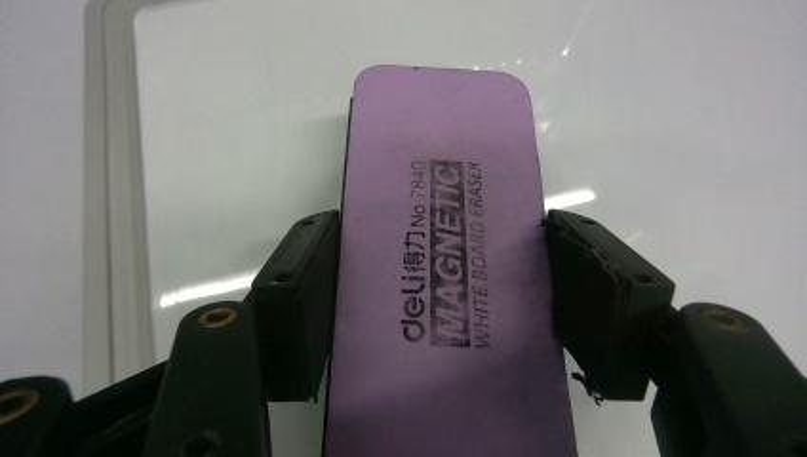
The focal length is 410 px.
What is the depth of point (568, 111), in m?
0.157
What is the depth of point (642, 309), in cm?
6.6
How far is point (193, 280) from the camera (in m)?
0.126
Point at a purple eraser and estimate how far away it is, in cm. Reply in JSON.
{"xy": [450, 387], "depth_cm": 7.8}
